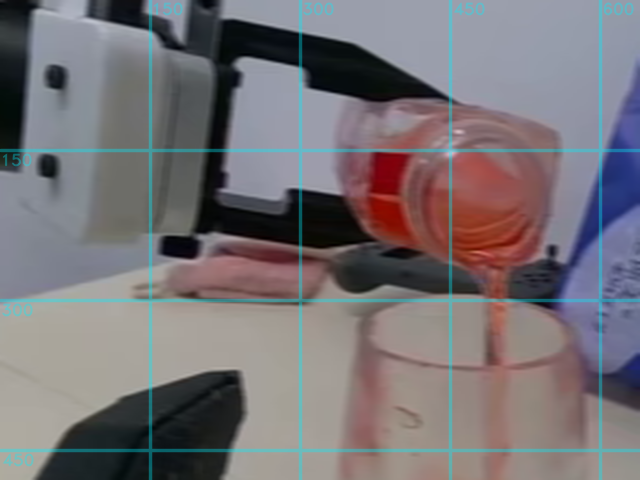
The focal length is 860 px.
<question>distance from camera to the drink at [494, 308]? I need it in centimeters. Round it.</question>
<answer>about 23 cm</answer>
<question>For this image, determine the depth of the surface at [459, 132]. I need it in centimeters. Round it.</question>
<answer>about 23 cm</answer>
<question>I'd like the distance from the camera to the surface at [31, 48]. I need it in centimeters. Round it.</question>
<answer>about 23 cm</answer>
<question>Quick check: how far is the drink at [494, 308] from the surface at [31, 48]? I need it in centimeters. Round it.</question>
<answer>about 14 cm</answer>
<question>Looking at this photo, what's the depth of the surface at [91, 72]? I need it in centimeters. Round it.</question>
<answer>about 22 cm</answer>
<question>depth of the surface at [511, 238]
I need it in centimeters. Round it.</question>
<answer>about 23 cm</answer>
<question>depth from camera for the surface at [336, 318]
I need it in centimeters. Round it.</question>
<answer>about 77 cm</answer>
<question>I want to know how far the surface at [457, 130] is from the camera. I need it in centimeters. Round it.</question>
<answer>about 23 cm</answer>
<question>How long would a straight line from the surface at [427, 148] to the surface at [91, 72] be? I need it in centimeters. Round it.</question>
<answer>about 9 cm</answer>
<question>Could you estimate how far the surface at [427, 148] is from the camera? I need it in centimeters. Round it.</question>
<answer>about 23 cm</answer>
